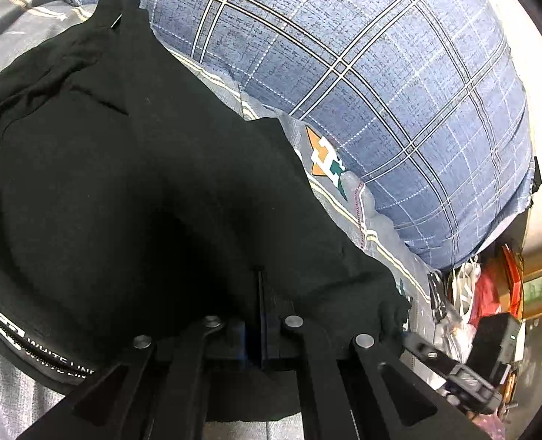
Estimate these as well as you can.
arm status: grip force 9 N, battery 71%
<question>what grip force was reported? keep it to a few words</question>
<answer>9 N</answer>
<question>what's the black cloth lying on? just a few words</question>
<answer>a grey-blue bed cover</answer>
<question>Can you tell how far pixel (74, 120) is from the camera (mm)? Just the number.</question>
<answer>92</answer>
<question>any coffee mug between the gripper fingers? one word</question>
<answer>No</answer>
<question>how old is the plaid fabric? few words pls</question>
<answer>can't tell from a photo</answer>
